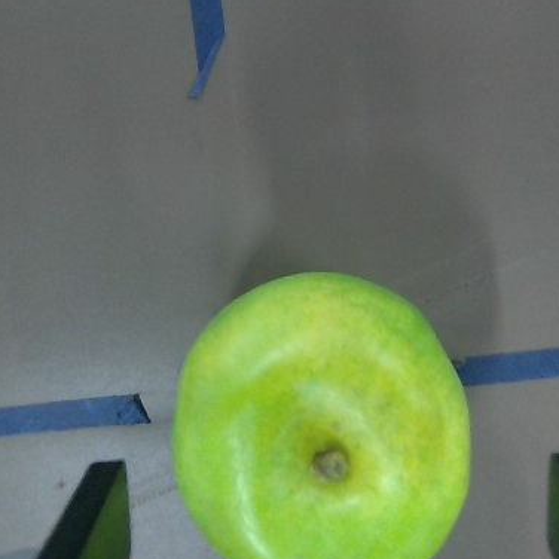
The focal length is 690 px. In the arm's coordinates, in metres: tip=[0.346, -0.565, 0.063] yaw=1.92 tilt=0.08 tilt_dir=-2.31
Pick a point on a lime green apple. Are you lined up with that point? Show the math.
Lime green apple: at (324, 439)
Going straight down, the gripper lands at: (332, 456)
Gap right in the picture: about -0.002 m
Gap up in the picture: about 0.004 m
Picture right, in the arm's axes = (cos(yaw), sin(yaw)) = (cos(1.92), sin(1.92)) = (-0.342, 0.940)
Picture up, in the arm's axes = (-sin(yaw), cos(yaw)) = (-0.940, -0.342)
Move = gap right * picture right + gap up * picture up = -0.002 * (-0.342, 0.940) + 0.004 * (-0.940, -0.342) = (-0.003, -0.003) m
New position = tip + move = (0.346, -0.565) + (-0.003, -0.003) = (0.343, -0.568) m
Length of the move = sqrt((-0.003)^2 + (-0.003)^2) = 0.004 m
Lined up (within 0.02 m)? 0.004 < 0.02, so yes
